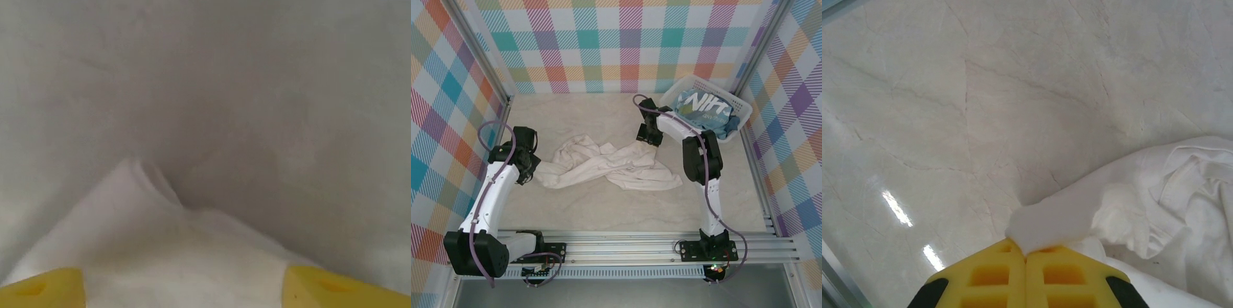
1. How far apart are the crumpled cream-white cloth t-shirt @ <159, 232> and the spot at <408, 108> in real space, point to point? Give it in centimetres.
6.6 centimeters
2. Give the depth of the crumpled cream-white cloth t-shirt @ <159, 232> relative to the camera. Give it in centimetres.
10.7 centimeters
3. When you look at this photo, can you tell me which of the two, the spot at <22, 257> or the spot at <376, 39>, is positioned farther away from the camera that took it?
the spot at <22, 257>
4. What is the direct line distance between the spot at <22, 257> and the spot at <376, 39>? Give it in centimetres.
10.9 centimeters
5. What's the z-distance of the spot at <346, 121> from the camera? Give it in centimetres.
9.6 centimeters
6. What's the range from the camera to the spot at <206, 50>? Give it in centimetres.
9.5 centimeters
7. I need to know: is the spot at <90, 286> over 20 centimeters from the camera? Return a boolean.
false
